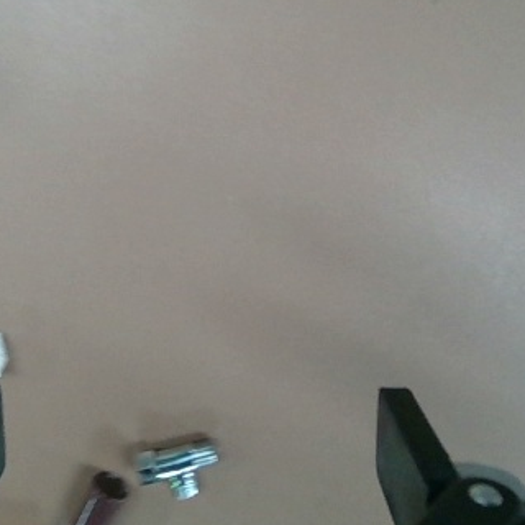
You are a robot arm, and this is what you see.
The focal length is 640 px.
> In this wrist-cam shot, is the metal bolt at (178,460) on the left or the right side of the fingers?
left
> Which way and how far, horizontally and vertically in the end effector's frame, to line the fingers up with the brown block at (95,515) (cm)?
left 9.0 centimetres, then down 21.2 centimetres
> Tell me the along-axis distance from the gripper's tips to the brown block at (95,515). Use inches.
11.3 inches
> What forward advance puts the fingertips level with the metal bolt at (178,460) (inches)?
11.7 inches
